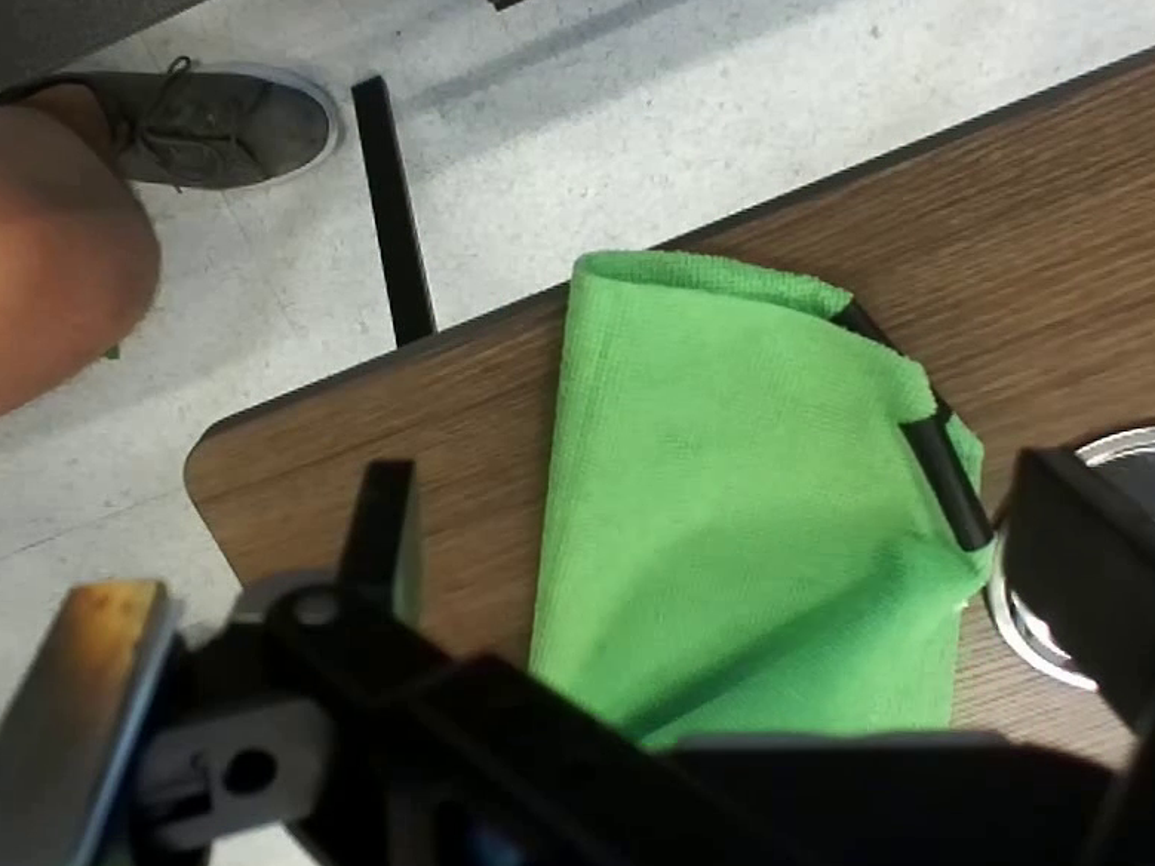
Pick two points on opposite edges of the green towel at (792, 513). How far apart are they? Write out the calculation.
Physical span ≈ 13.2 cm
Edges: (549, 487), (949, 530)
Span in the image = √((949 − 549)² + (530 − 487)²) = 402 px
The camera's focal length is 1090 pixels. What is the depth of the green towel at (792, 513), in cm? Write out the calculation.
Depth = focal length × physical span ÷ span in the image = 1090 × 13.2 ÷ 402 = 35.8 cm
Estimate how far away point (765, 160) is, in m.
1.004
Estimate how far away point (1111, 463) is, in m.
0.346
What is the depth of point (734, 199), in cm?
101.7
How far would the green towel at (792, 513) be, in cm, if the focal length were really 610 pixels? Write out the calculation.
Depth = focal length × physical span ÷ span in the image = 610 × 13.2 ÷ 402 = 20.0 cm
